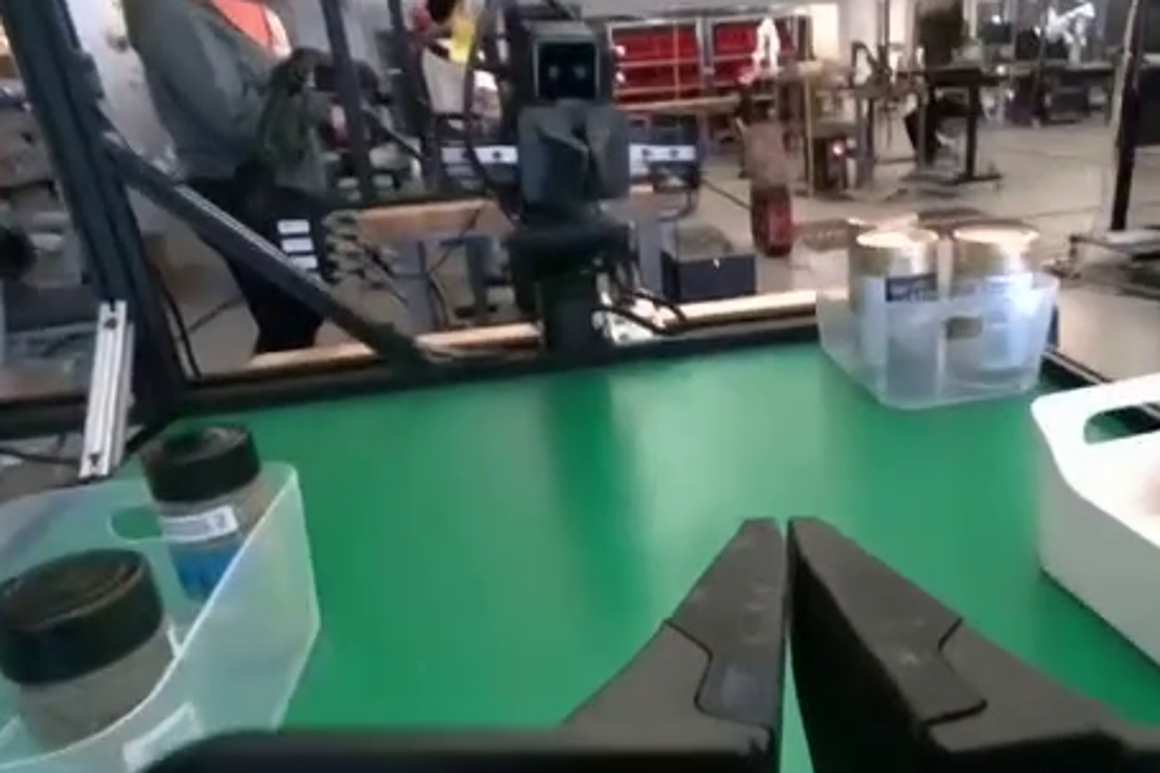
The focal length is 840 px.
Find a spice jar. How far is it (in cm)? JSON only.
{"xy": [72, 618], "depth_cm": 24.6}
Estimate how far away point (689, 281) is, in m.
3.513
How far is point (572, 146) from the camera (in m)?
0.544
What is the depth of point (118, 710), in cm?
25.6
